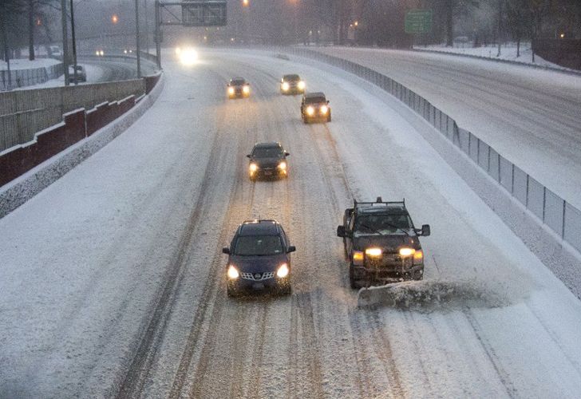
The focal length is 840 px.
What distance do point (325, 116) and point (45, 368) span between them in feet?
117

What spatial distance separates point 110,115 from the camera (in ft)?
162

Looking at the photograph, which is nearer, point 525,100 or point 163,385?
point 163,385

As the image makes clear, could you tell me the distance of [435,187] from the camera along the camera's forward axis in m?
34.4

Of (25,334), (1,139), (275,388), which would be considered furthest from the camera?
(1,139)

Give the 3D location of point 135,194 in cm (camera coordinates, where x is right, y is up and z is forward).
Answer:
(-632, 21, 3416)

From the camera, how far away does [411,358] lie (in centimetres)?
1725

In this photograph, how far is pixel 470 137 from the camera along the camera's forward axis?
113ft

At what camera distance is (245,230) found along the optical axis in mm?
21984

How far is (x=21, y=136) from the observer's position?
33688mm

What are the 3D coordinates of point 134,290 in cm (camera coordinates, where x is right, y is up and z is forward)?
(-413, -242, 2223)

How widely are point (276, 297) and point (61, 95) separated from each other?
84.1 ft

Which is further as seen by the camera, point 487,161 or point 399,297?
point 487,161

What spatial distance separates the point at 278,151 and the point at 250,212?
653cm

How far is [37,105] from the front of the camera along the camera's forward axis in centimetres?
3962

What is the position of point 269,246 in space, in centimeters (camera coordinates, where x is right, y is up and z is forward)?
(-54, -121, 2133)

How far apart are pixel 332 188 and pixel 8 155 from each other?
492 inches

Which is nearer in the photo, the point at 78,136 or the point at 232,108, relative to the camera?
the point at 78,136

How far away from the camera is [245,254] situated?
21.1 metres

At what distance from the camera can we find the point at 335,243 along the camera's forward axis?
26.4 metres

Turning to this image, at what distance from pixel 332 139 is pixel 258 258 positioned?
25.7m

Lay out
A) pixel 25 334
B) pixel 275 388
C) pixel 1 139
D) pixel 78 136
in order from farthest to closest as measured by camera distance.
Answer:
pixel 78 136 > pixel 1 139 > pixel 25 334 > pixel 275 388

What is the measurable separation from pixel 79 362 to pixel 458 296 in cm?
911
